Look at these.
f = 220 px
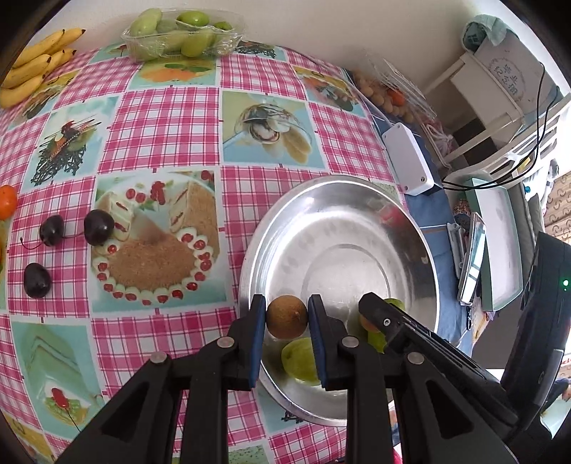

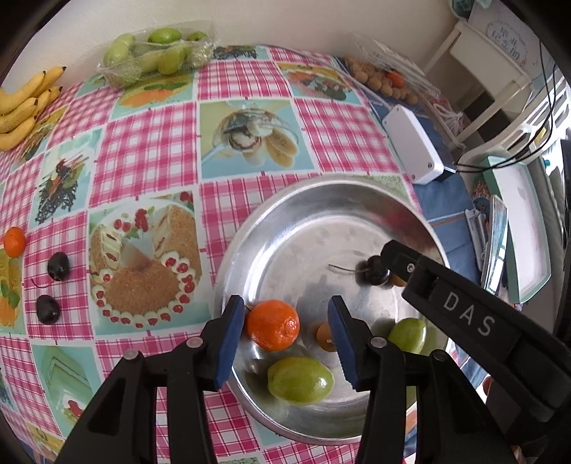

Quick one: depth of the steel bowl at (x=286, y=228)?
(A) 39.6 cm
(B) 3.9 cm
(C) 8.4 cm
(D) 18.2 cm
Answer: (D)
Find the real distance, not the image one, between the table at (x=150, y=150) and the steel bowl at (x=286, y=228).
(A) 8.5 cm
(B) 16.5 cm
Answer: (B)
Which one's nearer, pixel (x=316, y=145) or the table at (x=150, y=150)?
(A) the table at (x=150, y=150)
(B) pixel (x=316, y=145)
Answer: (A)
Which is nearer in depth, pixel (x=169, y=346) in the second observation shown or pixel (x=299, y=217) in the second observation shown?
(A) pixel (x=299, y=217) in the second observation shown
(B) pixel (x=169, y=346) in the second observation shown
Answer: (B)
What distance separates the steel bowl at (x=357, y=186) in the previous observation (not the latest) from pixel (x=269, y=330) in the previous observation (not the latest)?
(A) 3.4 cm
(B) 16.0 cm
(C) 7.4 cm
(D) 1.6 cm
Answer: (B)
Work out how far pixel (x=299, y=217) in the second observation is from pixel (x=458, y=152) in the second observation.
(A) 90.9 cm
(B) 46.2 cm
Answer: (B)
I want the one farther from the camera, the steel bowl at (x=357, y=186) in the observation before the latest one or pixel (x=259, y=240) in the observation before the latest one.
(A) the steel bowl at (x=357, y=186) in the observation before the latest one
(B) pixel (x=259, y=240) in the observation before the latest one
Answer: (A)
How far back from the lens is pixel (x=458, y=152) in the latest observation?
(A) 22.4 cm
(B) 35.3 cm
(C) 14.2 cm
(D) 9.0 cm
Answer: (B)
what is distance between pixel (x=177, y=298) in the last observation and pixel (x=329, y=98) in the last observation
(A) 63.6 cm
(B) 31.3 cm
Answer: (B)
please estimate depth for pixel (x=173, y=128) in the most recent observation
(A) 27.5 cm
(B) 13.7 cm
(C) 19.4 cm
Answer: (C)
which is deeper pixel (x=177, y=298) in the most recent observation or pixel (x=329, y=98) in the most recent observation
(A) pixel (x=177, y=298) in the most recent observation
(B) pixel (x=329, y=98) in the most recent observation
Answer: (B)
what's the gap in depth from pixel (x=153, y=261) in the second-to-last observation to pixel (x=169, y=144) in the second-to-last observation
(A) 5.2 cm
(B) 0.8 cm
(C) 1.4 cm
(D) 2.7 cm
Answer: (D)
